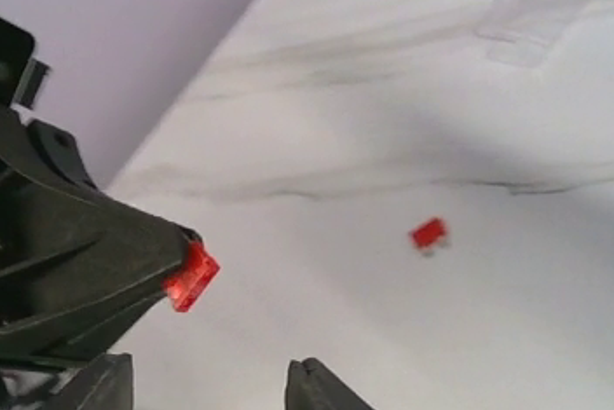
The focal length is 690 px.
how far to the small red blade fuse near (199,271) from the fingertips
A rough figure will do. That's about 5 centimetres.
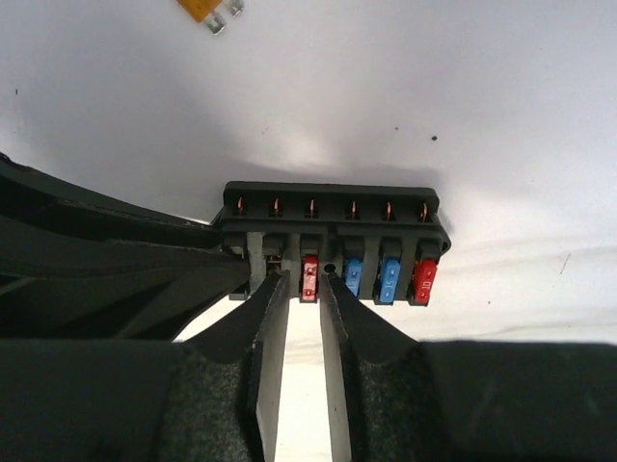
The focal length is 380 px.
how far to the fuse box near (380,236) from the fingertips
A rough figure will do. That's about 4 centimetres.
